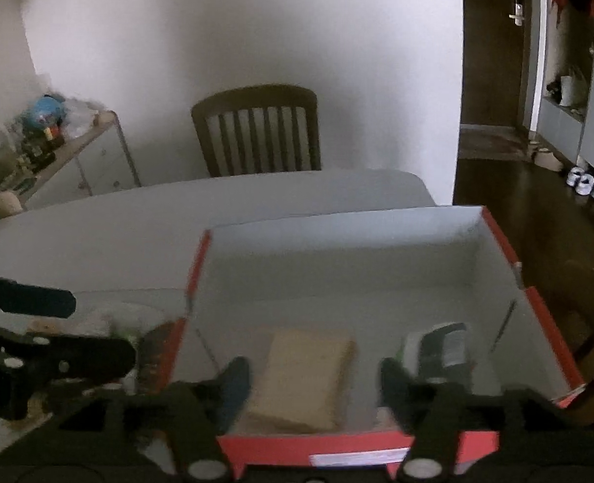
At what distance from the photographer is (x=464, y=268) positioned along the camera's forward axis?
372 millimetres

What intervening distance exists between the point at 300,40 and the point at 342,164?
1.604 feet

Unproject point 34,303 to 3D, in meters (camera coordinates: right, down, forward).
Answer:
(-0.166, 0.034, 0.184)

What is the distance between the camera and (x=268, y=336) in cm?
37.0

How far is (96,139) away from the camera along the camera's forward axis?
114.1 cm

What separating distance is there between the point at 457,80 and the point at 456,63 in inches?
2.59

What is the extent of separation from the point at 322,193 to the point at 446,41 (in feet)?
2.822

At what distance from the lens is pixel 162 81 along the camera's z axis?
1185 mm

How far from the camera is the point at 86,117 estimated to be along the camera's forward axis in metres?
1.175

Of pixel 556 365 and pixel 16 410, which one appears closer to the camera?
pixel 16 410

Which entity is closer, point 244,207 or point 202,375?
point 202,375

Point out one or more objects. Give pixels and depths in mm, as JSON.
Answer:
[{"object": "tan block", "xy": [303, 379], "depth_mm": 296}, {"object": "wooden chair", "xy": [259, 131], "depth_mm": 1278}, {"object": "cluttered side shelf", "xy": [46, 141], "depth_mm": 1108}, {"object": "white-and-dark packet", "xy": [437, 347], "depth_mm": 275}, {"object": "white table", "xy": [104, 224], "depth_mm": 629}]

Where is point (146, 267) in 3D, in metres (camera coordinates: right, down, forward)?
(-0.221, 0.034, 0.503)

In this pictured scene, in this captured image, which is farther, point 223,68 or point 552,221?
point 552,221

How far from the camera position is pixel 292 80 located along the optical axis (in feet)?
3.837

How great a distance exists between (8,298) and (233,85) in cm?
117.7

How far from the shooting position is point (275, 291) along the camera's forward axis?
1.323ft

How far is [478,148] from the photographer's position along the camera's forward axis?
2.353 meters
